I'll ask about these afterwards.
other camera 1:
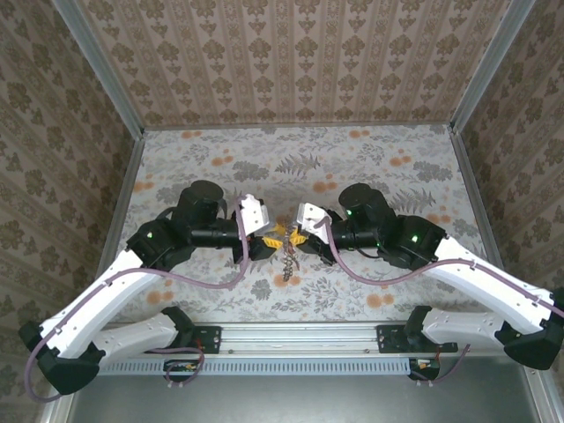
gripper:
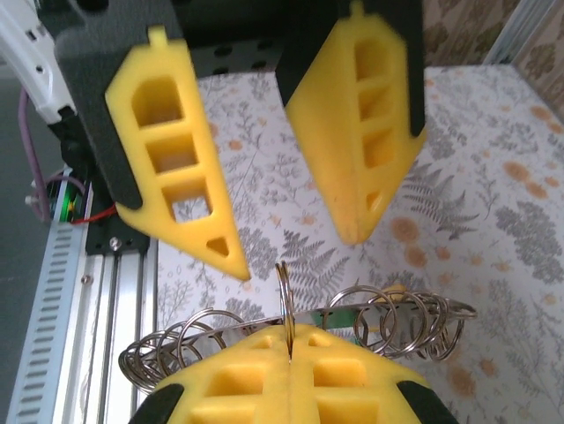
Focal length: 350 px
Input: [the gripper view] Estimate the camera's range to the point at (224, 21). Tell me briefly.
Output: Its depth is about 10.7 centimetres.
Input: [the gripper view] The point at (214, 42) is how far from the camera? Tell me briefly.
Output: I'd say 11.6 centimetres.
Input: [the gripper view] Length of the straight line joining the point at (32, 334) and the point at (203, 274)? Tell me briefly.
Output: Roughly 18.5 centimetres.
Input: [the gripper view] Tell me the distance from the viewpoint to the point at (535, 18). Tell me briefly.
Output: Depth: 69.1 centimetres.
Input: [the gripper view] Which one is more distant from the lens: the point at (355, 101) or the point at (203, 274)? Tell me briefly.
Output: The point at (203, 274) is more distant.
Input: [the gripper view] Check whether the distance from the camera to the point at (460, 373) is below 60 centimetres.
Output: yes
